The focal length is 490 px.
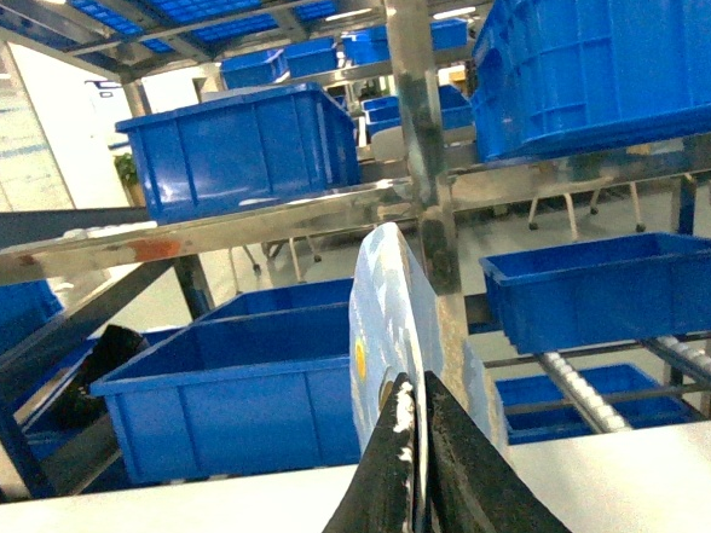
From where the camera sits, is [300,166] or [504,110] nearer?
[504,110]

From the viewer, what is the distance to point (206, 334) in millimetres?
1056

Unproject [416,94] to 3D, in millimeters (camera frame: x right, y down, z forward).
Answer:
(60, -168, 479)

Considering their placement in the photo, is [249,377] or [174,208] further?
[174,208]

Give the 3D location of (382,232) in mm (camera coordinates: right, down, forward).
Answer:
(8, -9, 135)

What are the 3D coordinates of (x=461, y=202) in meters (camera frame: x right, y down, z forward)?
(0.112, -0.068, 0.512)

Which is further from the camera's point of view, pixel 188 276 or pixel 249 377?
pixel 188 276

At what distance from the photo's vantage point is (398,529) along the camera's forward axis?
0.200 ft

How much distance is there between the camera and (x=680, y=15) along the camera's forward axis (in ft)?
1.46

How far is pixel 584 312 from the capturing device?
0.99 metres

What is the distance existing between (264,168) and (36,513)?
0.60 metres

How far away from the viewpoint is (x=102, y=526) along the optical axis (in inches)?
24.13

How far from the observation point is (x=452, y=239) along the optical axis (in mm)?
529

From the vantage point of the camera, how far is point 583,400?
0.79 meters

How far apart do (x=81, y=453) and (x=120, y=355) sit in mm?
435

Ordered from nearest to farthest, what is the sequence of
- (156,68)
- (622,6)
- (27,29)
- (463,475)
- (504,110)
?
(463,475), (622,6), (504,110), (27,29), (156,68)

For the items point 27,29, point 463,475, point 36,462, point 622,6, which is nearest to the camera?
point 463,475

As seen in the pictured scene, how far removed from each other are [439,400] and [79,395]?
1394 millimetres

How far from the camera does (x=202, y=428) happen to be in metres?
0.71

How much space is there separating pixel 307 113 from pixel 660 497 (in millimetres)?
702

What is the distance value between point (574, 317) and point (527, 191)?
1.973 ft

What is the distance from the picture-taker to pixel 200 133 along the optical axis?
821 millimetres

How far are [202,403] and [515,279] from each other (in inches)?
25.04
